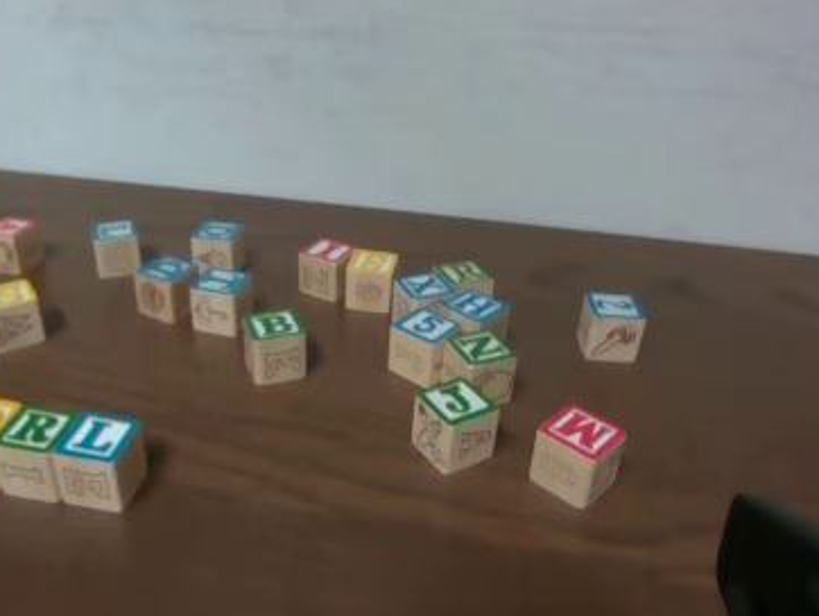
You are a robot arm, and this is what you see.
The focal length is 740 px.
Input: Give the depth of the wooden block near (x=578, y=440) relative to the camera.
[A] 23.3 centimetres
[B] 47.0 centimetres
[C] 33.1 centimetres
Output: [C]
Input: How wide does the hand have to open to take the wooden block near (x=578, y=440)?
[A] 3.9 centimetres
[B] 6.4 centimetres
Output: [A]
